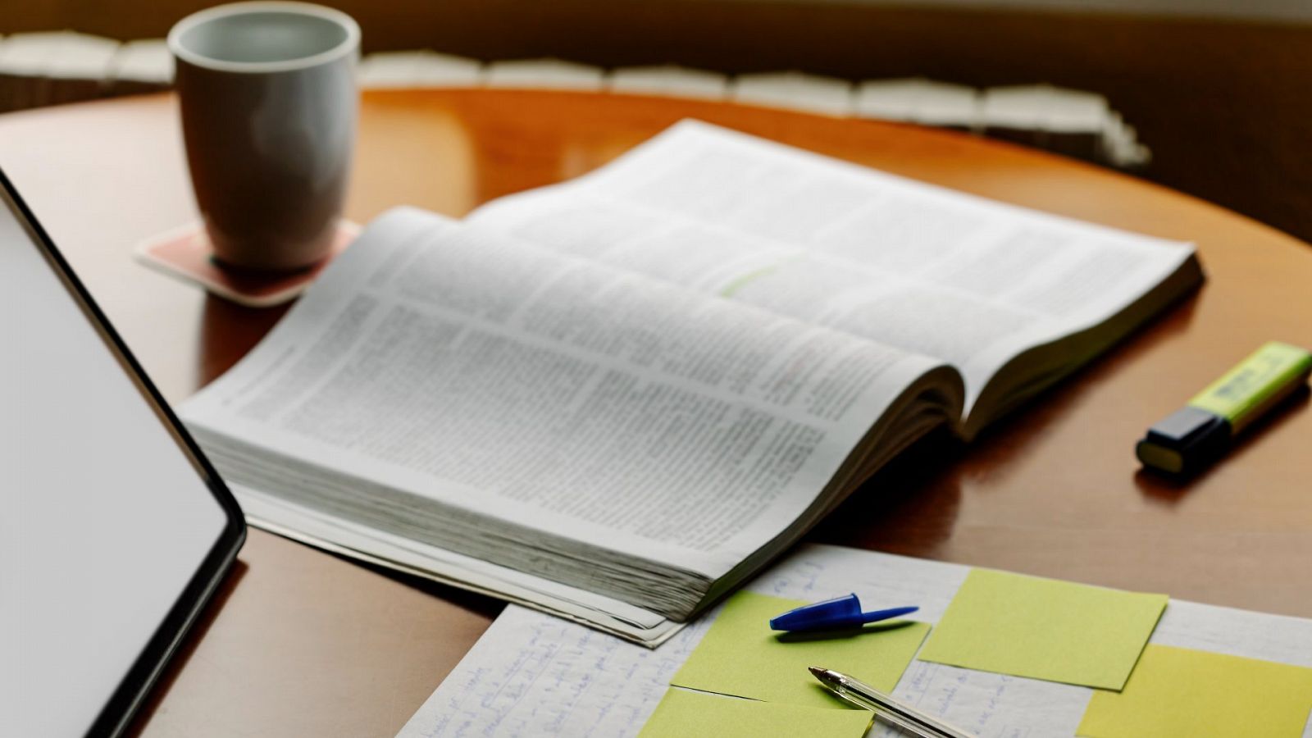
Hey, which is nearer the camera, the green sticky note located at x=789, y=655 or the pink coaster? Answer in a sentence.
Answer:
The green sticky note located at x=789, y=655 and the pink coaster differ in depth, and the closer of them is the green sticky note.
How long is the open book in reality? A rough figure will do. Answer in a sentence.
Answer:
The longest side of the open book is approximately 40 cm.
length the green sticky note located at x=789, y=655 please
A rough figure will do. Answer in a sentence.
Answer:
The actual length of the green sticky note located at x=789, y=655 is close to 8 cm.
How long is the pink coaster please? A rough figure will do. Answer in a sentence.
Answer:
The longest side of the pink coaster is approximately 8 cm.
How much distance lies between the silver ballpoint pen located at x=886, y=707 and the yellow sticky note located at x=1043, y=629, point to point? A rough figure will do. Answer in a sentence.
Answer:
The actual distance between the silver ballpoint pen located at x=886, y=707 and the yellow sticky note located at x=1043, y=629 is close to 7 cm.
Quick question, how long is the book page located at x=550, y=398? A rough figure will do. Answer in a sentence.
Answer:
The length of the book page located at x=550, y=398 is about 29 cm.
